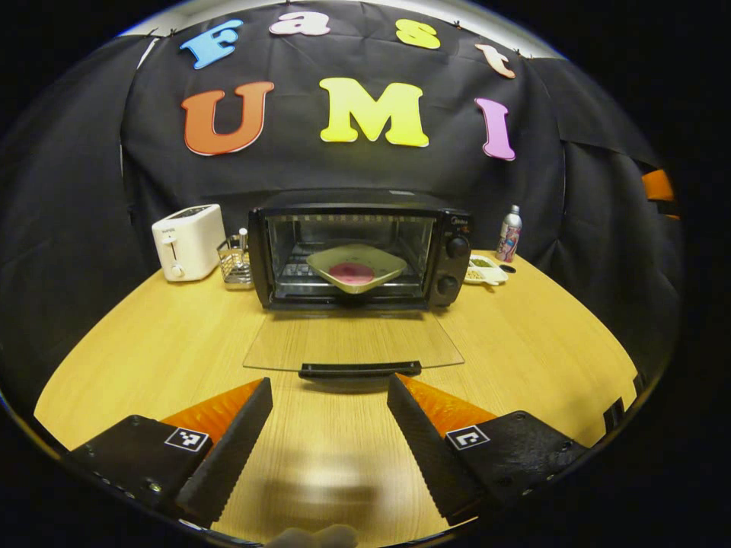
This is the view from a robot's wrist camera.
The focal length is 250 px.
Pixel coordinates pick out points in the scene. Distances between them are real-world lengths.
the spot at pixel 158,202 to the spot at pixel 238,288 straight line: 508 millimetres
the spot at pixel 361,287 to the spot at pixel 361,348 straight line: 97 millimetres
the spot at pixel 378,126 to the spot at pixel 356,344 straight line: 661 millimetres
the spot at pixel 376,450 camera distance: 176 millimetres
